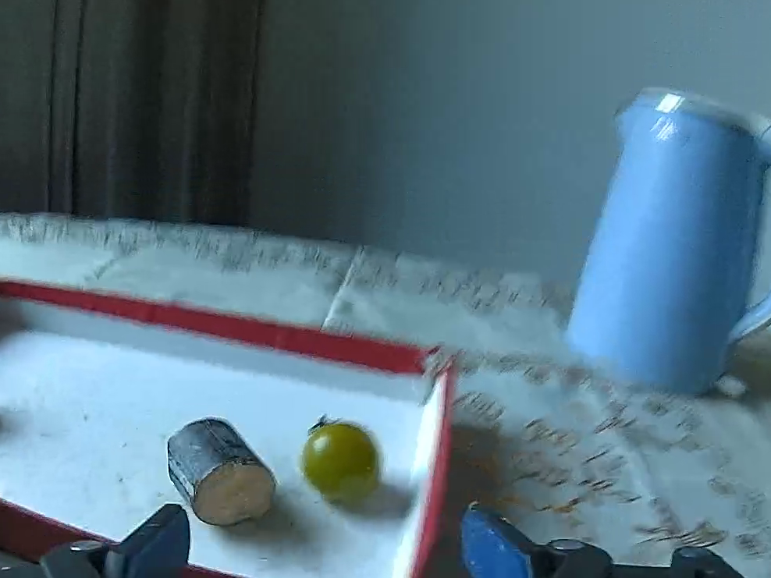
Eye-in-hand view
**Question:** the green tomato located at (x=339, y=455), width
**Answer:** 0.033 m

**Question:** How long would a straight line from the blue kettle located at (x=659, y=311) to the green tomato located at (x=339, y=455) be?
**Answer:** 0.310 m

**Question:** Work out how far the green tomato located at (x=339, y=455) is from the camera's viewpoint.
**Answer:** 0.243 m

